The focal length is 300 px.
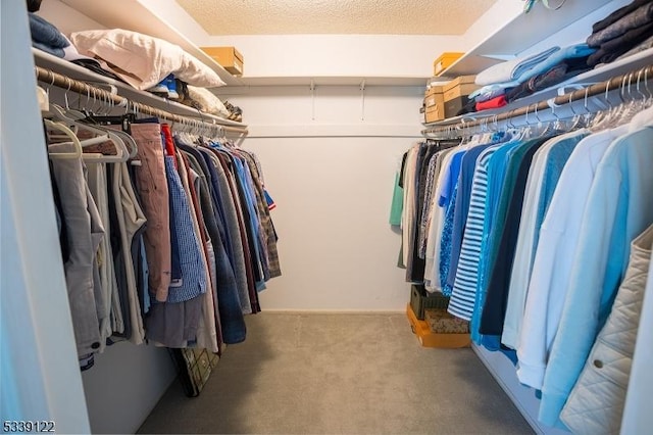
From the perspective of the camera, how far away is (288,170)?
102 inches

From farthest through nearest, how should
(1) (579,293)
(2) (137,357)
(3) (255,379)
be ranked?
(3) (255,379) > (2) (137,357) > (1) (579,293)

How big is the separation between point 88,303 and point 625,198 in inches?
52.5

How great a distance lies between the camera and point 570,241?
0.77m

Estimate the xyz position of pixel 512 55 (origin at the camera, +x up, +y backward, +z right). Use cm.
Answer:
(95, -176, 109)

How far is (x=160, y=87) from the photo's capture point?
1346mm

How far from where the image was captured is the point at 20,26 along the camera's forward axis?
37 cm

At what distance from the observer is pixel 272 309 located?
109 inches

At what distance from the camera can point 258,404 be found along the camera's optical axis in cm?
170

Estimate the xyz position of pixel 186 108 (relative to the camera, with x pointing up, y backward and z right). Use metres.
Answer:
(0.57, -1.57, -0.73)

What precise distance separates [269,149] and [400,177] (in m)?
1.12

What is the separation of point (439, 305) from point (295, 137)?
179 centimetres

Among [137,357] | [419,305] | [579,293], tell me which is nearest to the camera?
[579,293]

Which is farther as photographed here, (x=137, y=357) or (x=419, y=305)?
(x=419, y=305)

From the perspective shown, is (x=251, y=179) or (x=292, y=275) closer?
(x=251, y=179)

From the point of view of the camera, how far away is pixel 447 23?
2.15 meters

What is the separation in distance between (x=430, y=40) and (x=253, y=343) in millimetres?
2716

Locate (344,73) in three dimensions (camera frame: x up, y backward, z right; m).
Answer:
(1.13, -2.36, 0.14)

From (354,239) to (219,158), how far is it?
1540 mm

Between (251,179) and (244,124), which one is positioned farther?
(244,124)

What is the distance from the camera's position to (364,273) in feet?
8.96

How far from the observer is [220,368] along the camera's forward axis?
201 centimetres

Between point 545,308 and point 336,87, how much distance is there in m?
2.23
